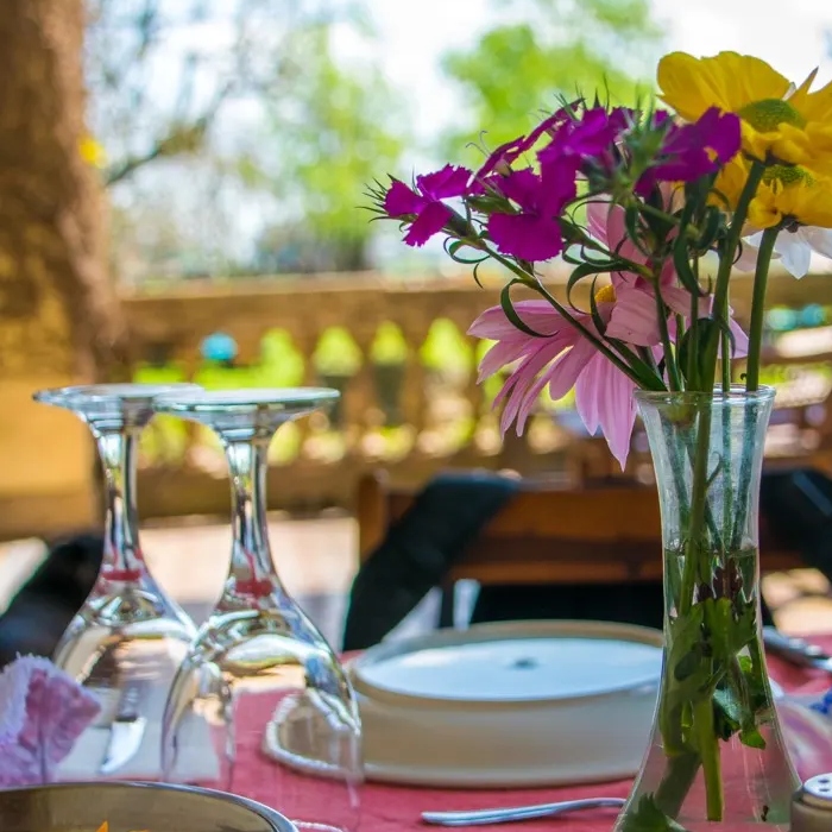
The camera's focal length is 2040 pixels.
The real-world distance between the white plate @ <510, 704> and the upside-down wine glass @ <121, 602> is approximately 183 millimetres.
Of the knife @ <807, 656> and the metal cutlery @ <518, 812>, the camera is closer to the metal cutlery.
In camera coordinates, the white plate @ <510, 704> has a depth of 929 millimetres.
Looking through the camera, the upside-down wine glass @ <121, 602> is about 928 millimetres away.
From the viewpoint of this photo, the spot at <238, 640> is 869 millimetres away.
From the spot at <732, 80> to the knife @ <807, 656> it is 444 millimetres.
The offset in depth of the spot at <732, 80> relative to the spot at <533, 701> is -195 millimetres.
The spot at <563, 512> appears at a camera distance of 1370 millimetres.
